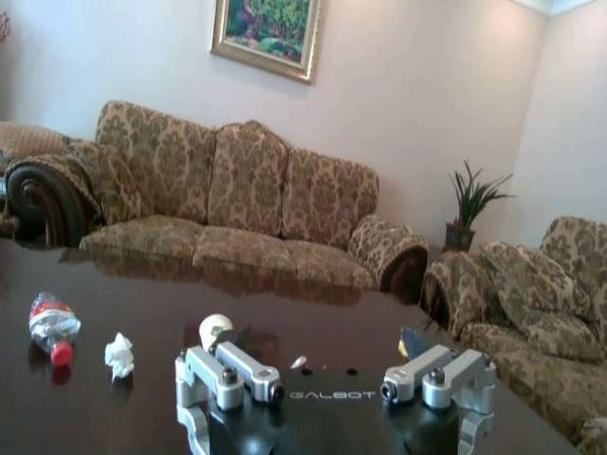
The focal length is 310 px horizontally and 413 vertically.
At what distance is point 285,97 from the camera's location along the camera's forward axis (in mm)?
2617

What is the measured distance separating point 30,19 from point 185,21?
3.349ft

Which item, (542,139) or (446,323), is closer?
(446,323)

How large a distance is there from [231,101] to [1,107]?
5.236 ft

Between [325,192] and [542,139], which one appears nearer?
[325,192]

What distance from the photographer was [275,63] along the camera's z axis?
100.61 inches

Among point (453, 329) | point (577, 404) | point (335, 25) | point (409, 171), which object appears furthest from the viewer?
point (409, 171)

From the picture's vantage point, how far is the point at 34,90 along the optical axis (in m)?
2.21

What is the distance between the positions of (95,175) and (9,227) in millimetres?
412

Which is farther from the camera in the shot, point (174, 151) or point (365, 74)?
point (365, 74)

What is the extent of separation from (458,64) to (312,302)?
2580mm

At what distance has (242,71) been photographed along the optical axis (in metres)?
2.51

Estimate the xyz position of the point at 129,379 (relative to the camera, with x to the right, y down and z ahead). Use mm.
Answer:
(-389, 244, 670)

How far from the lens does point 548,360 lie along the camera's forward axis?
1.39 meters

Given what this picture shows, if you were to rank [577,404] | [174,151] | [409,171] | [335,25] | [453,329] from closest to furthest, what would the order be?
[577,404], [453,329], [174,151], [335,25], [409,171]

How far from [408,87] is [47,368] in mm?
2906

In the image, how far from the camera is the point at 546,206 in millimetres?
2902

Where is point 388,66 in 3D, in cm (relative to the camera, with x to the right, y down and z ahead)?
(73.3, -111.0, 276.5)

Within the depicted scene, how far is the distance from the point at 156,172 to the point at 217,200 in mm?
439

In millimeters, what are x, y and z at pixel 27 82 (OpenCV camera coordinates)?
(-1997, -795, 2195)

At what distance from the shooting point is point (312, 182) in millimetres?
2430

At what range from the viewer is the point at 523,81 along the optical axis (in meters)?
3.09

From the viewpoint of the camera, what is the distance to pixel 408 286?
80.46 inches
